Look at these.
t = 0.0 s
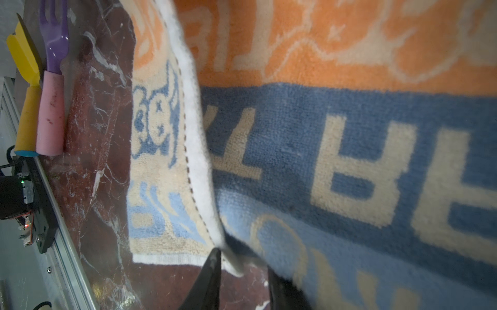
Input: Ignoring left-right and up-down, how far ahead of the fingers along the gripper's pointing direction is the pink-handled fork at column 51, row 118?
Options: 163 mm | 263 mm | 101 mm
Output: 163 mm
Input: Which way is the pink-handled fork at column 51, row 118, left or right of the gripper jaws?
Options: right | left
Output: left
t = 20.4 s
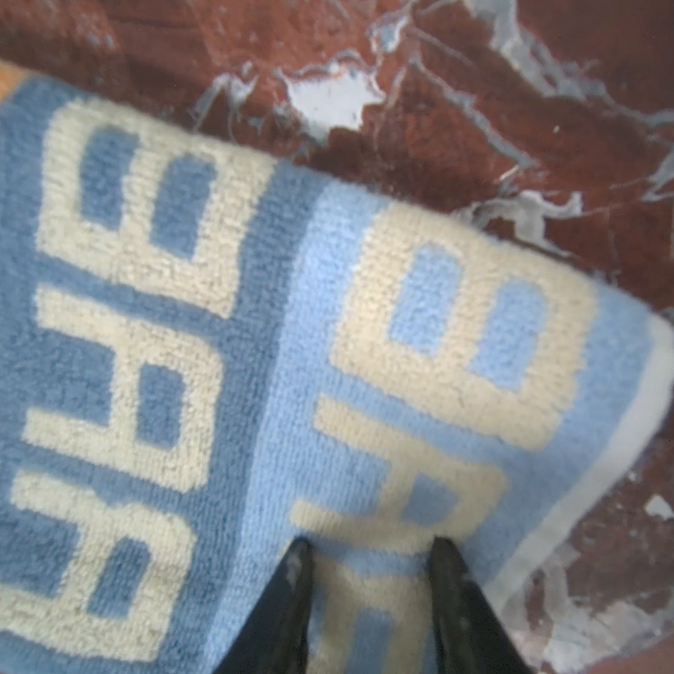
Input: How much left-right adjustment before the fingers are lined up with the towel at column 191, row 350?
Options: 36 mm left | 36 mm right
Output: 36 mm left
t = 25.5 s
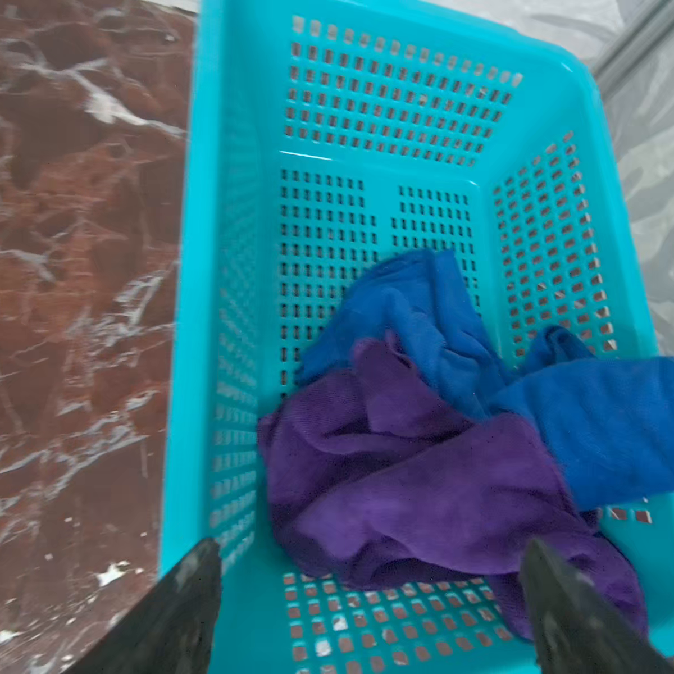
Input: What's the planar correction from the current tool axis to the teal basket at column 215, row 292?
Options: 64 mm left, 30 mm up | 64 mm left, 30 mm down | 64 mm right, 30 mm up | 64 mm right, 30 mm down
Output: 64 mm left, 30 mm up
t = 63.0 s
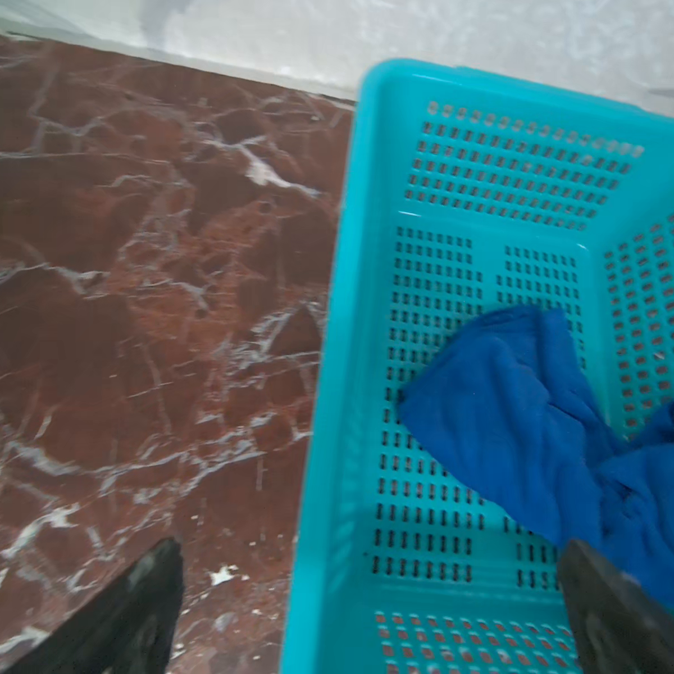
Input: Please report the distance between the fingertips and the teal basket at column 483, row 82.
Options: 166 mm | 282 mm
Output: 282 mm
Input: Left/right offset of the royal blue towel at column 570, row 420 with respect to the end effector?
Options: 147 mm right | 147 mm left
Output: 147 mm right
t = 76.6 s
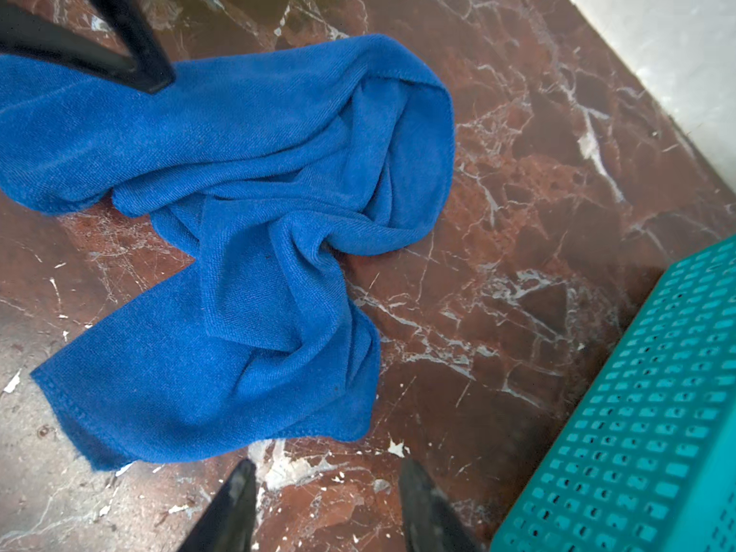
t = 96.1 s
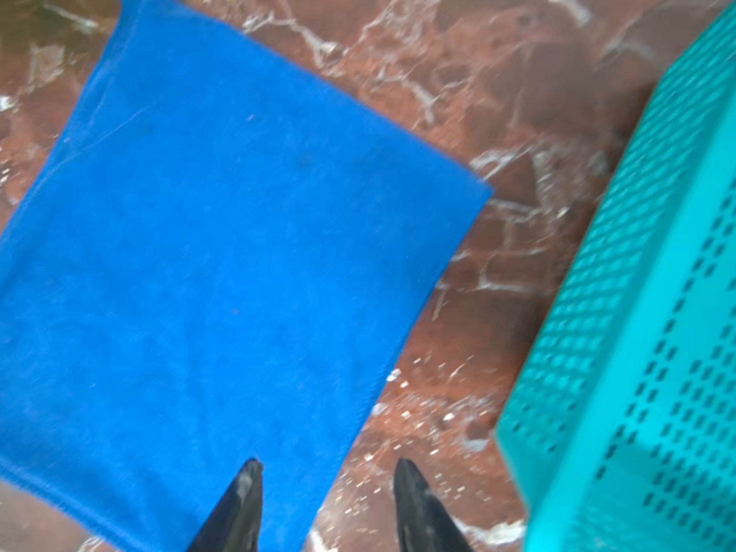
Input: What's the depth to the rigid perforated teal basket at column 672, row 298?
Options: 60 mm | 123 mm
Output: 123 mm
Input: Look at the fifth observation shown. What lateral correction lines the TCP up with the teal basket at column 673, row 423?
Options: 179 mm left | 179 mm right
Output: 179 mm right
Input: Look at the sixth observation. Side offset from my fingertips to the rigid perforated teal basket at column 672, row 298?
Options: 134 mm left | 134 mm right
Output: 134 mm right
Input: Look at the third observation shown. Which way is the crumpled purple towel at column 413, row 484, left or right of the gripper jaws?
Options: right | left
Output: right
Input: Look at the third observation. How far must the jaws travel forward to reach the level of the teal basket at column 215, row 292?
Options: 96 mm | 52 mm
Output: 96 mm
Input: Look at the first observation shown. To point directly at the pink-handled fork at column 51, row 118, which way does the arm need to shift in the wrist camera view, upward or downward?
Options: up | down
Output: up
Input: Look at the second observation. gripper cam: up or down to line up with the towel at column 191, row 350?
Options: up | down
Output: up
